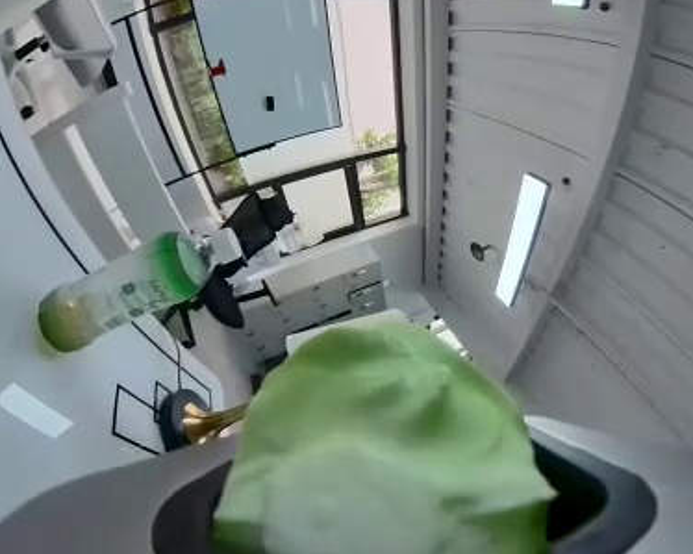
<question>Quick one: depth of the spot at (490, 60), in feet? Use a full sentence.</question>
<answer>The spot at (490, 60) appears at a camera distance of 5.9 ft.</answer>
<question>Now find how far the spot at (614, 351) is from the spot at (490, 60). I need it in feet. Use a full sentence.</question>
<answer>As the crow flies, the spot at (490, 60) to the spot at (614, 351) is 8.5 ft.</answer>
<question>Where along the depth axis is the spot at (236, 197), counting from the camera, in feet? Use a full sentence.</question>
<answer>The camera is separated from the spot at (236, 197) by 9.7 ft.</answer>
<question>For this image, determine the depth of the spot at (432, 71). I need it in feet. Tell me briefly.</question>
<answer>The depth of the spot at (432, 71) is 7.7 ft.</answer>
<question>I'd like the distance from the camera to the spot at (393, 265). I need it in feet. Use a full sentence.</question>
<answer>The distance from the camera to the spot at (393, 265) comes out to 13.1 ft.</answer>
